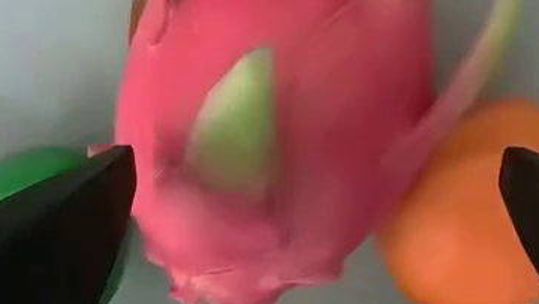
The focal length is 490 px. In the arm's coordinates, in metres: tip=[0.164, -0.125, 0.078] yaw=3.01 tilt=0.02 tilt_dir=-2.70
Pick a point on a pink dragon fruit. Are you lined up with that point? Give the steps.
Pink dragon fruit: at (283, 120)
Where the gripper would land: (320, 158)
Gap right in the image ~ -0.008 m
Gap up in the image ~ 0.010 m
Image right, in the arm's axes = (cos(yaw), sin(yaw)) = (cos(3.01), sin(3.01)) = (-0.991, 0.131)
Image up, in the arm's axes = (-sin(yaw), cos(yaw)) = (-0.131, -0.991)
Move = gap right * image right + gap up * image up = -0.008 * (-0.991, 0.131) + 0.010 * (-0.131, -0.991) = (0.007, -0.011) m
New position = tip + move = (0.164, -0.125) + (0.007, -0.011) = (0.171, -0.136) m
Distance to move = sqrt(0.007**2 + (-0.011)**2) = 0.013 m
Lined up (within 0.02 m)? 0.013 < 0.02, so yes
